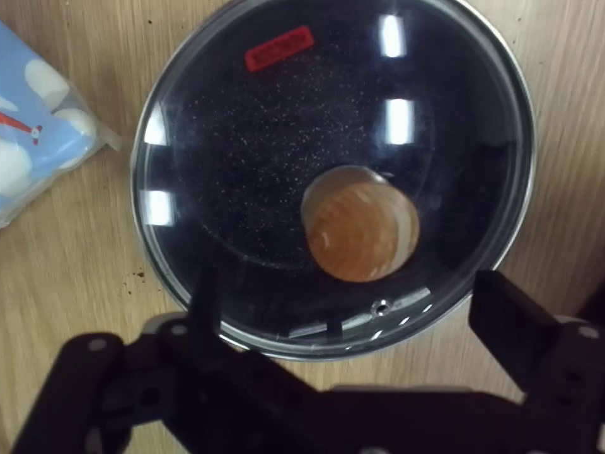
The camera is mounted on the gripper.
Which is further into the scene, the round wooden knob or pixel (391, 368)? Answer: pixel (391, 368)
